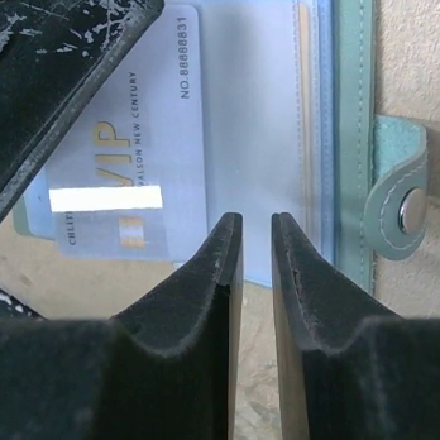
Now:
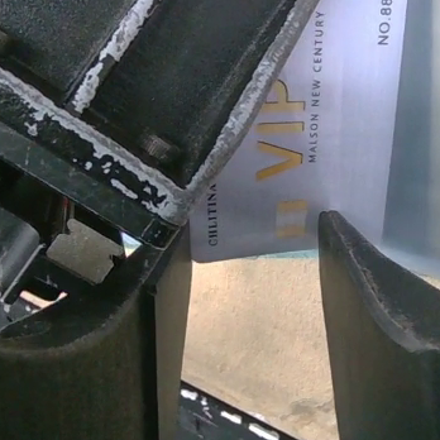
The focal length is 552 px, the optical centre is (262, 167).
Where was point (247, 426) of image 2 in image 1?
hidden
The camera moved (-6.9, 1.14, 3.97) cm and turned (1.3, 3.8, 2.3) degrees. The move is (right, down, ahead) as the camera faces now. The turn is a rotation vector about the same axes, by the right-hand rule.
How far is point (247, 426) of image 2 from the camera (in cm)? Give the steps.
In image 1: hidden, so can't triangulate
Depth by eye ~ 21.9 cm
